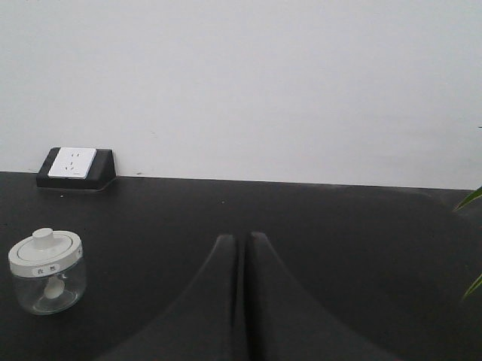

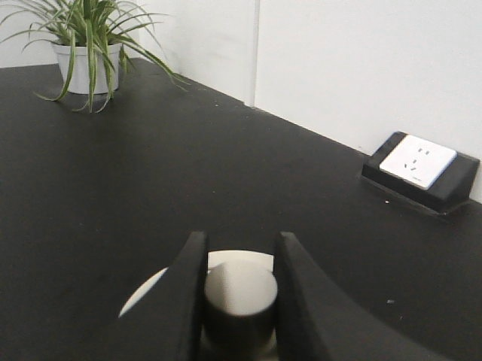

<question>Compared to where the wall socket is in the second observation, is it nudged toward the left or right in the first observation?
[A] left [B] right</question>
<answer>[A] left</answer>
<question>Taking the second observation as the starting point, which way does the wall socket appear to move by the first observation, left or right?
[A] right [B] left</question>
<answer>[B] left</answer>
